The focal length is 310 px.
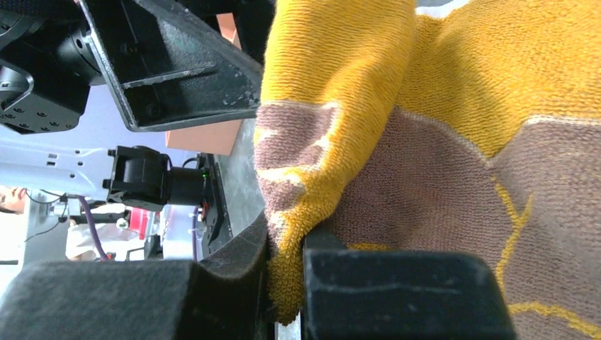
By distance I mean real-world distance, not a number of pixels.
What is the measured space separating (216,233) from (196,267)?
1.460ft

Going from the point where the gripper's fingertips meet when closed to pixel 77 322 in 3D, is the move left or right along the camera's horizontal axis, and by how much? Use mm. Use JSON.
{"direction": "left", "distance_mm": 17}

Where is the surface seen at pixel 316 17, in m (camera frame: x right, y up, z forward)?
(0.004, 0.057, 0.116)

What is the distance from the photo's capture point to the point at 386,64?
11.6 cm

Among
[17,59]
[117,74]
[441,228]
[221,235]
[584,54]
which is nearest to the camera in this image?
[584,54]

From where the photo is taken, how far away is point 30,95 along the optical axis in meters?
0.21

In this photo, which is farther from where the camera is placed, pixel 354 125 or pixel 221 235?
pixel 221 235

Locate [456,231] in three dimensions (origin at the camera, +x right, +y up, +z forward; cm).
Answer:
(5.5, -2.3, 11.2)

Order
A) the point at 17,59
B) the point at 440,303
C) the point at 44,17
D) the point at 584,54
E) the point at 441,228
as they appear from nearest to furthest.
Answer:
the point at 440,303 < the point at 584,54 < the point at 441,228 < the point at 44,17 < the point at 17,59

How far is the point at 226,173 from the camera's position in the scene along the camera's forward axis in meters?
0.47

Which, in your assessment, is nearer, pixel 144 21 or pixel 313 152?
pixel 313 152

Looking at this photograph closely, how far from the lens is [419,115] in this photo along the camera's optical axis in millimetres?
123

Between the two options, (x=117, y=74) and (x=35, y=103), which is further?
(x=35, y=103)

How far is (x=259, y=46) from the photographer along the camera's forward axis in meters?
0.20

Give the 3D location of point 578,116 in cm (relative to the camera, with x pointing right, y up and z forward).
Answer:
(7.5, 1.4, 8.4)

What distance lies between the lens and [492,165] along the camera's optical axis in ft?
0.34

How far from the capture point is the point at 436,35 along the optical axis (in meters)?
0.13

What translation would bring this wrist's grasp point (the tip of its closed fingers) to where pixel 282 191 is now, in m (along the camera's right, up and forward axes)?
(-0.002, 0.011, -0.050)

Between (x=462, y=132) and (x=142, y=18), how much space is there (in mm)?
145

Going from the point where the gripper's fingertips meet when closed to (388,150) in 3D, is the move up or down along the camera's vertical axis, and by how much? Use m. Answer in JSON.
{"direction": "up", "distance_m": 0.026}

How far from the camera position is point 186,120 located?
0.480ft

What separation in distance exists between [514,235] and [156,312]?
0.349 feet

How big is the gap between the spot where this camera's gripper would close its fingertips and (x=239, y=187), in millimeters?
270

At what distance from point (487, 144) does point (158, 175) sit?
0.45 m

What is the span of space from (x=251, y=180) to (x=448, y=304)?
1.144ft

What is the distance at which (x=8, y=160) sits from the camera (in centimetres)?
35.9

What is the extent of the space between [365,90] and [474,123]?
40 millimetres
